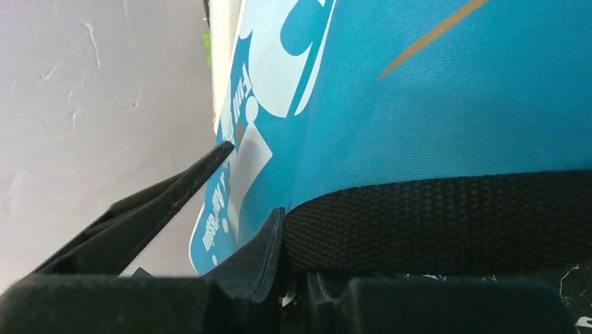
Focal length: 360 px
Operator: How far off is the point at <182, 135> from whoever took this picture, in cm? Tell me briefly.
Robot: Relative to the camera, the point at <182, 135> sits at a depth of 60.0 centimeters.
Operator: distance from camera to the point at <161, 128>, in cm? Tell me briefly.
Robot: Along the camera's viewing axis, the point at <161, 128> is 57.5 centimeters out.
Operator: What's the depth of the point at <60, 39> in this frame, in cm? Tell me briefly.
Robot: The z-distance from the camera to the point at <60, 39> is 45.6 centimeters.
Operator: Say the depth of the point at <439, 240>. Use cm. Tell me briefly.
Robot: From where the picture was taken, the point at <439, 240> is about 8.0 centimeters away.
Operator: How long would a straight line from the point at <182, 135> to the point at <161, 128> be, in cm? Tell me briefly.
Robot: The straight-line distance between the point at <182, 135> and the point at <161, 128> is 3.8 centimeters.
